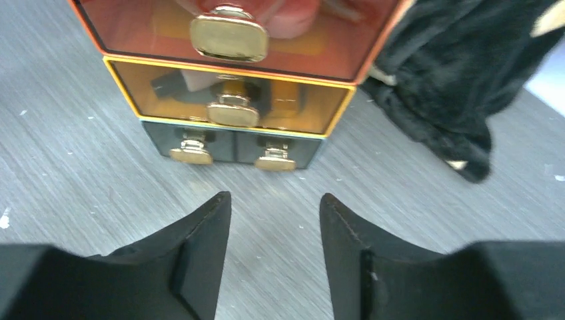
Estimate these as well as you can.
What distance separates the spot at pixel (174, 87) from the camera in m? Return JSON.

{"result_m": 0.202}

How far is the spot at pixel (355, 159) from me, looking through this camera in m? Return JSON.

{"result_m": 0.339}

How far into the scene is the spot at pixel (541, 53), counting from the camera in m? Return JSON.

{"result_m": 0.311}

How much distance separates the camera from the spot at pixel (528, 38) in m? Return JSON.

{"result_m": 0.275}

Using depth, how far is the spot at pixel (174, 87) from the spot at pixel (347, 203) in m? Return JSON.

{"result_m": 0.211}

Camera-to-spot at pixel (347, 203) range in m? Return JSON.

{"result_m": 0.316}

What's the difference between how far the spot at pixel (400, 117) is and how far the spot at pixel (140, 214) is from the camera in m? Return JSON.

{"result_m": 0.068}

If I drew a straight line from the spot at pixel (140, 214) to the spot at pixel (400, 117), how long would it be in m? Return JSON.

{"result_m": 0.312}

